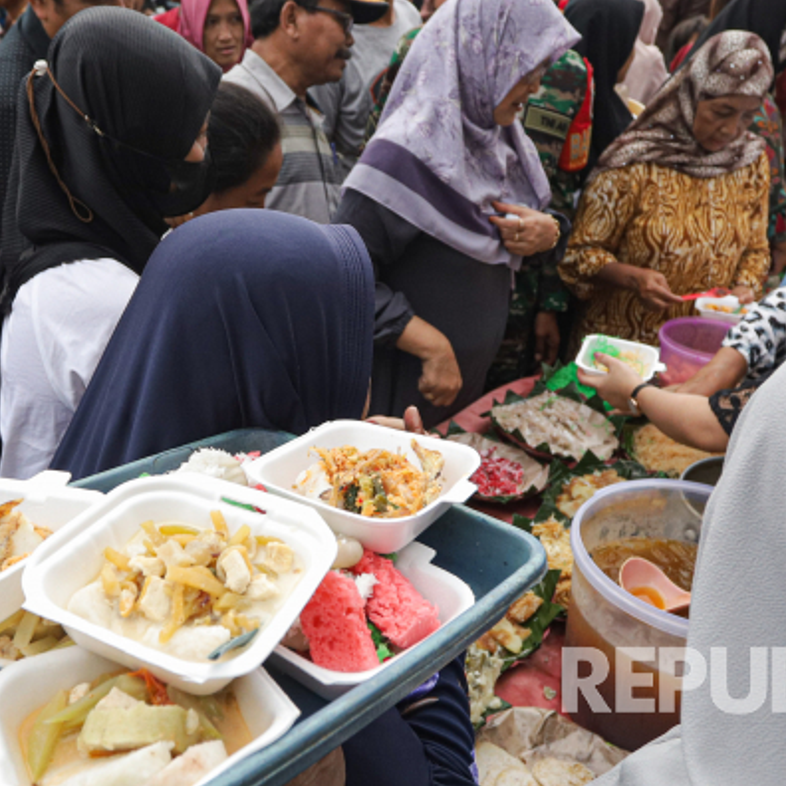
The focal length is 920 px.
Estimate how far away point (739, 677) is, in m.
0.600
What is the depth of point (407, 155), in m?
1.406
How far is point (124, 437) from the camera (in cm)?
89.1
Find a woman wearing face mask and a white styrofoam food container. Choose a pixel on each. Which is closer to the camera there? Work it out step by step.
Woman wearing face mask: at (90, 209), depth ≈ 102.9 cm
White styrofoam food container: at (38, 687), depth ≈ 53.9 cm
Comparison: 53.9 < 102.9
Closer to the camera: white styrofoam food container
